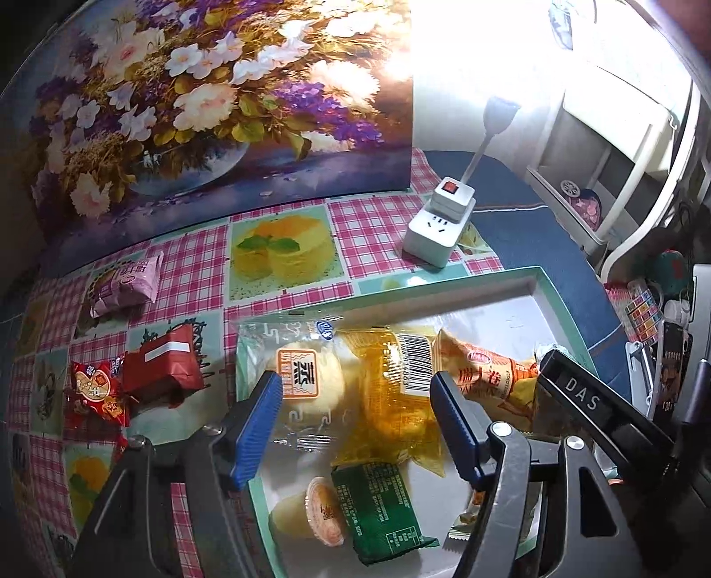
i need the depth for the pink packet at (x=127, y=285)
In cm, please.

20.6 cm or so.

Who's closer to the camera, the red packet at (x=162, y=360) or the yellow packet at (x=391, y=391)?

The yellow packet, it seems.

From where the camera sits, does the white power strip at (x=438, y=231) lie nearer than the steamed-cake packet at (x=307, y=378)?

No.

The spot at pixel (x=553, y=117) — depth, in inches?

Maybe 12.3 in.

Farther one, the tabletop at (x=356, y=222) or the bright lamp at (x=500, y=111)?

The more distant is the tabletop.

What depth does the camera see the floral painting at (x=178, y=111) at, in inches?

It's about 7.8 in away.

